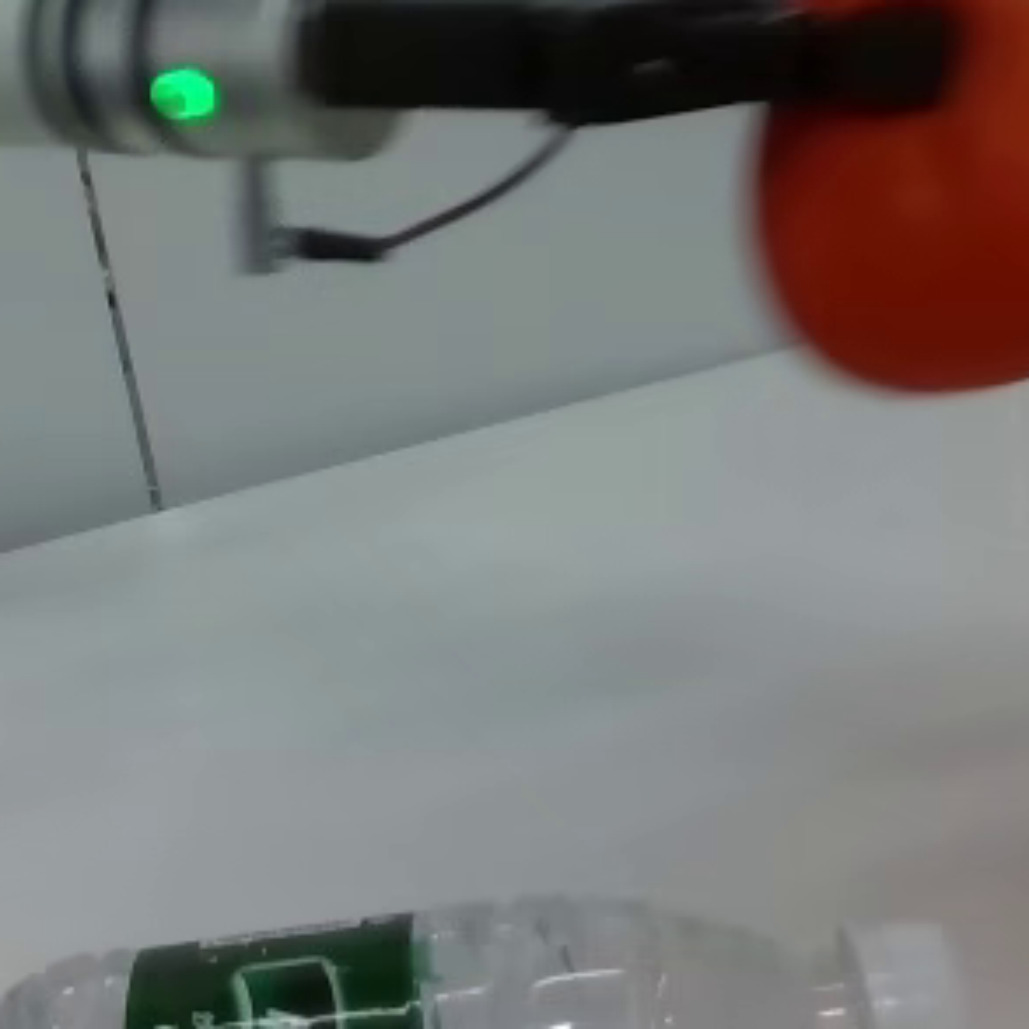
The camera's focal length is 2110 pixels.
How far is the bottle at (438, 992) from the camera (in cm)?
39.2
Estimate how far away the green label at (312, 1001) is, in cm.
38.4
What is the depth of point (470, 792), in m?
0.583
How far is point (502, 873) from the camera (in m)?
0.536
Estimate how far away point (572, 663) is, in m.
0.659
